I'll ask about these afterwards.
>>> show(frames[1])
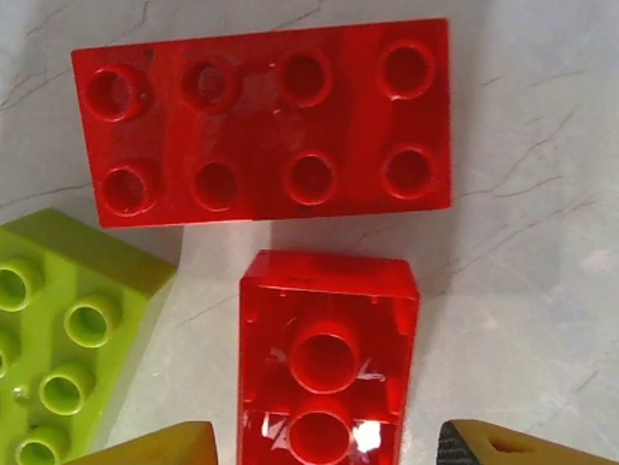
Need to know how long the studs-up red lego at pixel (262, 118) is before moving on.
Approx. 6.2 cm
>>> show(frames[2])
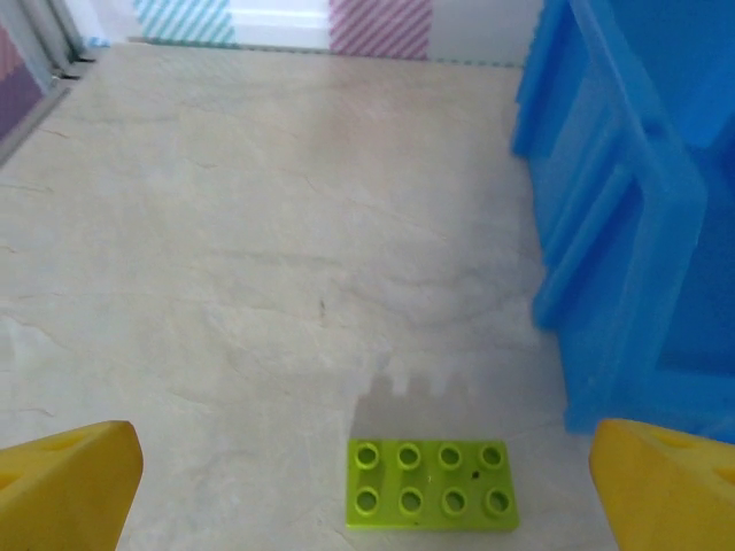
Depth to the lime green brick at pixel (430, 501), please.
Approx. 16.4 cm
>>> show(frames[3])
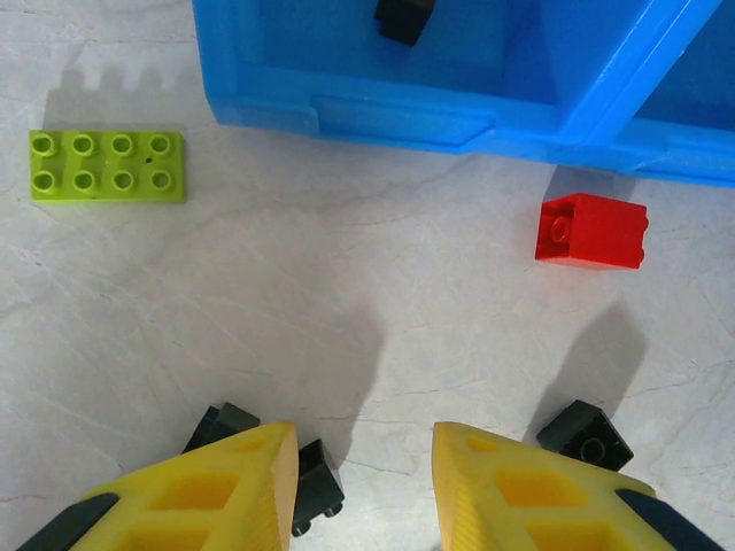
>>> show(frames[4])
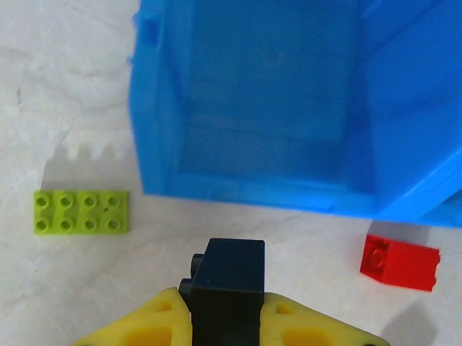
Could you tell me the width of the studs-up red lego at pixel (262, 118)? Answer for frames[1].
Approx. 3.0 cm
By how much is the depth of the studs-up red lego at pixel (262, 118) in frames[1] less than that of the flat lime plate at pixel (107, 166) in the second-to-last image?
10.7 cm
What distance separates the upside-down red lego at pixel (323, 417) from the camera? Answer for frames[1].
Approx. 10.7 cm
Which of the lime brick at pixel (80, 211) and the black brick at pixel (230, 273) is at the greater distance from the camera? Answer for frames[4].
The lime brick
